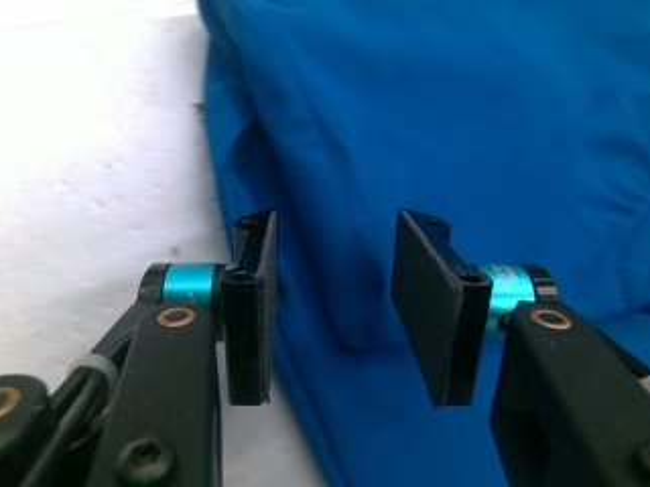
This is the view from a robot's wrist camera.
need distance point (49, 329) to the blue cloth located at (518, 130) Answer: 15.0 cm
How far does the blue cloth located at (518, 130) lie from the point of view of this shot? Answer: 15.1 cm
what depth is point (49, 329) at Answer: 9.4 cm
farther from camera: point (171, 437) than point (362, 406)? Answer: no
How far is point (230, 408) away from point (261, 86)? Answer: 7.7 cm
What's the camera depth reading for point (61, 116)? Answer: 11.2 cm
